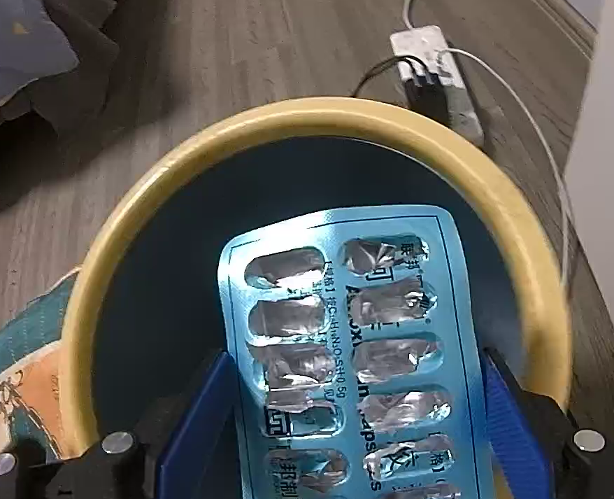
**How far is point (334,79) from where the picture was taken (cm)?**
Roughly 60.3 centimeters.

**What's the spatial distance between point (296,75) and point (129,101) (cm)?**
The distance is about 37.6 centimeters.

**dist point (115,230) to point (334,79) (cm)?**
Looks like 46.0 centimeters.

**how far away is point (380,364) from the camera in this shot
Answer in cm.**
It's roughly 10.3 centimeters from the lens.

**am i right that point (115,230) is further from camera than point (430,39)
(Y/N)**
N

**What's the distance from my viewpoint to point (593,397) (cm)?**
It's about 32.4 centimeters away.

